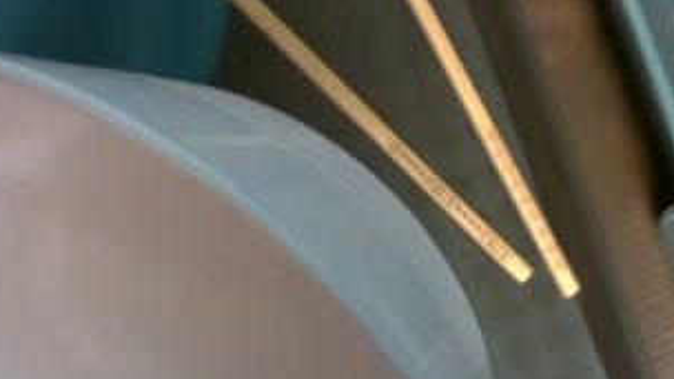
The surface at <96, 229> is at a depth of 0.131 m.
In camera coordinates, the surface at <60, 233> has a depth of 0.133 m.
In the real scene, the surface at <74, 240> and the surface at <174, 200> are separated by 0.021 m, point to point.
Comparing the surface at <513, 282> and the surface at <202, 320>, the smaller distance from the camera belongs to the surface at <202, 320>.
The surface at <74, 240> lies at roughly 0.132 m from the camera.
